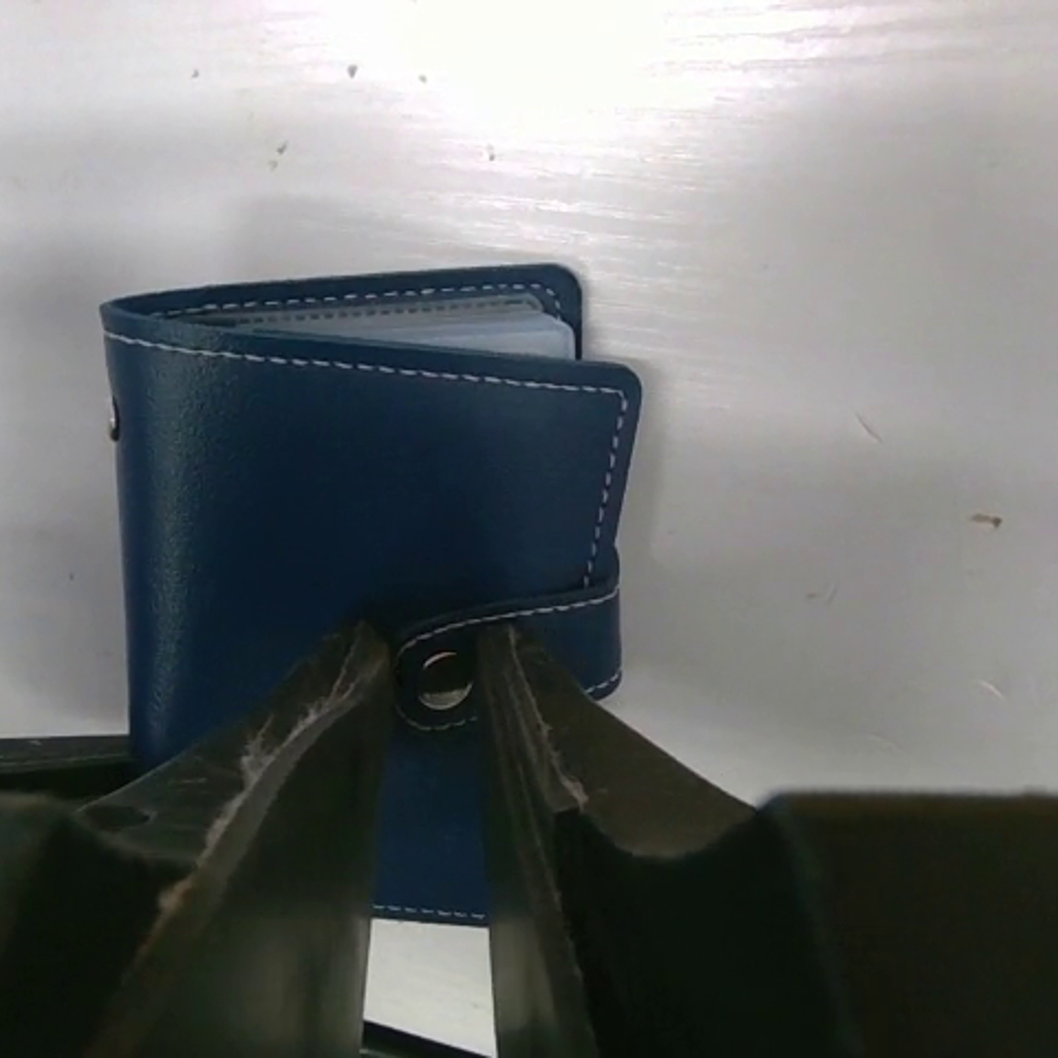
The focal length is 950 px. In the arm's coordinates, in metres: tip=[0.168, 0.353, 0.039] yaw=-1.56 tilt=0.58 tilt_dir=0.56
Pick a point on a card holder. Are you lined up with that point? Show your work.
Card holder: at (375, 430)
Spot straight below the gripper: (433, 641)
Gap right in the picture ~ -0.008 m
Gap up in the picture ~ 0.033 m
Picture right, in the arm's axes = (cos(yaw), sin(yaw)) = (cos(-1.56), sin(-1.56)) = (0.011, -1.000)
Picture up, in the arm's axes = (-sin(yaw), cos(yaw)) = (1.000, 0.011)
Move = gap right * picture right + gap up * picture up = -0.008 * (0.011, -1.000) + 0.033 * (1.000, 0.011) = (0.033, 0.008) m
Goal = tip + move = (0.168, 0.353) + (0.033, 0.008) = (0.201, 0.361) m
Length of the move = sqrt(0.033**2 + 0.008**2) = 0.034 m
Lined up (within 0.02 m)? 0.034 >= 0.02, so no
